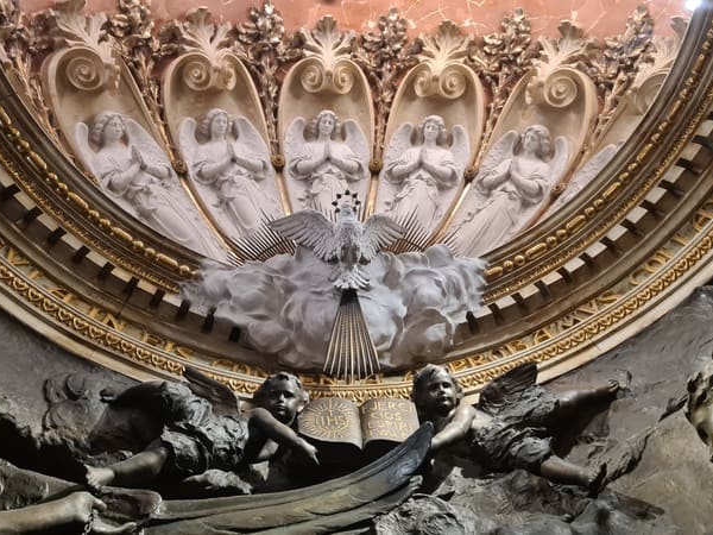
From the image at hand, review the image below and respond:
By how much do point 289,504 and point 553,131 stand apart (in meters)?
4.94

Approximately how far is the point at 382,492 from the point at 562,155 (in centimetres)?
441

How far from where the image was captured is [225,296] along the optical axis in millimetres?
7157

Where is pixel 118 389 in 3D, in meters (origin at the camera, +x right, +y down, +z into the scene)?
(-1.41, 0.72, 6.12)

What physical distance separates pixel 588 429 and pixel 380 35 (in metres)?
4.90

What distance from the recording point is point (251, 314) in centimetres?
705

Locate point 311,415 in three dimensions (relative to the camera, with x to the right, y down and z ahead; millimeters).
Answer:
(-259, 861, 5980)

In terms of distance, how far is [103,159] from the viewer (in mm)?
8175

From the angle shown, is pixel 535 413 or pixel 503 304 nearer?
pixel 535 413

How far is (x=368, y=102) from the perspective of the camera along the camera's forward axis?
30.6ft

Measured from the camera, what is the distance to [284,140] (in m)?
9.00

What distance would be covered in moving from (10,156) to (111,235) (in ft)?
2.82

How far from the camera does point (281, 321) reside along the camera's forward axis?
702 centimetres

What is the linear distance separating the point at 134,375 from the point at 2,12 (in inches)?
137

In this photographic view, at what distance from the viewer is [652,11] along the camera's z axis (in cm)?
894

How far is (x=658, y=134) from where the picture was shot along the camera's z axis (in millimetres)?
7286

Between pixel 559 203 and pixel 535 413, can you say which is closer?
pixel 535 413

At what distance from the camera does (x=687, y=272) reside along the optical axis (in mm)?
6653

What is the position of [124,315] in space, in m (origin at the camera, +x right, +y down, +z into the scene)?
(-1.56, 0.32, 6.93)

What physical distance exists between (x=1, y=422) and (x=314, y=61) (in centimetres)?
509

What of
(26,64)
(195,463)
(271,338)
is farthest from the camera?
(26,64)

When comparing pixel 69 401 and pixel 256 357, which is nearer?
pixel 69 401

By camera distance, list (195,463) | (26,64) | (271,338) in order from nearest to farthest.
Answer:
(195,463), (271,338), (26,64)
